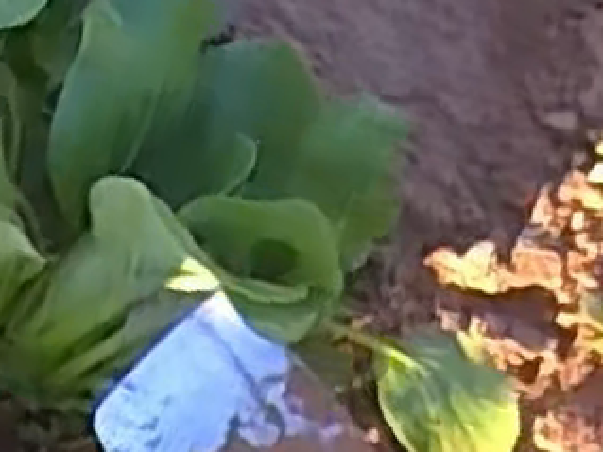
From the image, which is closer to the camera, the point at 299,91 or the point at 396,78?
the point at 299,91

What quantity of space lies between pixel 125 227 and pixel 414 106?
129 millimetres

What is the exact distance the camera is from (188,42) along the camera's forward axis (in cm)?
41.8

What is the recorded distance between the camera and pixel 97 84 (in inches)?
15.23

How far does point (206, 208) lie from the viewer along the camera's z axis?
1.243 ft

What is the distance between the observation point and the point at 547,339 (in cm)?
47.3

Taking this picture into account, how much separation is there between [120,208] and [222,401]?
0.187 feet

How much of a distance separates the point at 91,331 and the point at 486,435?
11.4 centimetres

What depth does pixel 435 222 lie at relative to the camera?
1.557 feet

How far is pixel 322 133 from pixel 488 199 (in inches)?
3.40

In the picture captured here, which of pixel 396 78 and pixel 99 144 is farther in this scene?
pixel 396 78

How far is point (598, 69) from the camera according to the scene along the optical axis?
1.596ft

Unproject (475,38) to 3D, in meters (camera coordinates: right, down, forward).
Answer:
(0.057, -0.062, 0.495)

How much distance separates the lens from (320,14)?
488 millimetres

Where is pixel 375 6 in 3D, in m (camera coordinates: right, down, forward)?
(0.024, -0.072, 0.493)

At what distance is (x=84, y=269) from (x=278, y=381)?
0.067 meters

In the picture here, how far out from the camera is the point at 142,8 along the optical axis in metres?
0.395

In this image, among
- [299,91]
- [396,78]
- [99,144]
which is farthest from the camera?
[396,78]

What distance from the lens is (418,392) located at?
414 mm

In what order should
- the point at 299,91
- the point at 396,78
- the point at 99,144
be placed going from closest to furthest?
the point at 99,144 → the point at 299,91 → the point at 396,78

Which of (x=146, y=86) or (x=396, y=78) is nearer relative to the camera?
(x=146, y=86)

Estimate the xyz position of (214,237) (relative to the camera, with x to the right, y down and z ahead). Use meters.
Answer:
(-0.022, 0.003, 0.383)

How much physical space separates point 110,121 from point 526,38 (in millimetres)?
161
